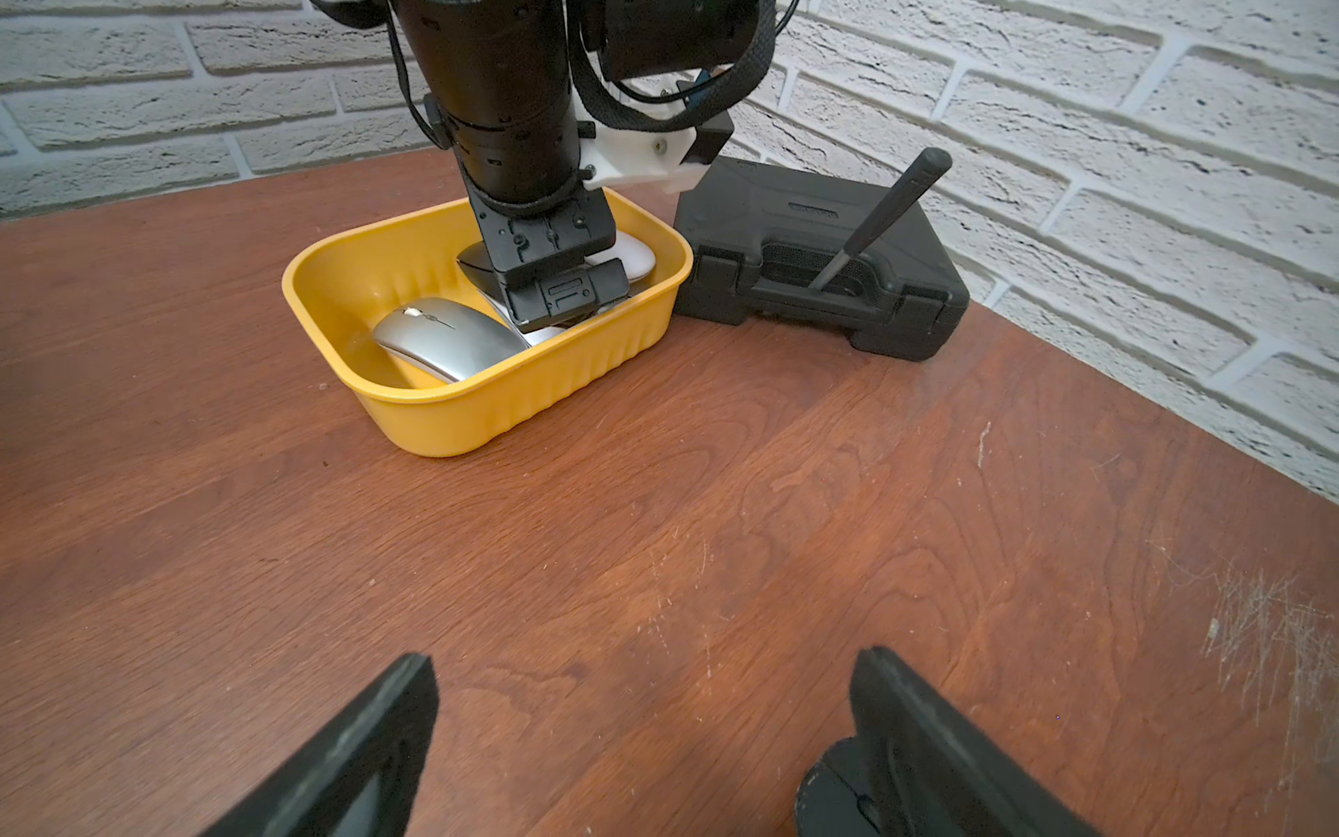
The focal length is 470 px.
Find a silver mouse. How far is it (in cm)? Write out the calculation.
Position in the image: (453, 341)
Opposite edges: (431, 375), (468, 307)
Apparent size = √((468 - 431)² + (375 - 307)²) = 77 px
True size ≈ 5.3 cm
Distance = focal length · true size / apparent size = 470 · 5.3 / 77 = 32.4 cm
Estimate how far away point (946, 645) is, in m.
0.244
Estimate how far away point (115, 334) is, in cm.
30.7
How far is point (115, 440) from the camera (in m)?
0.258
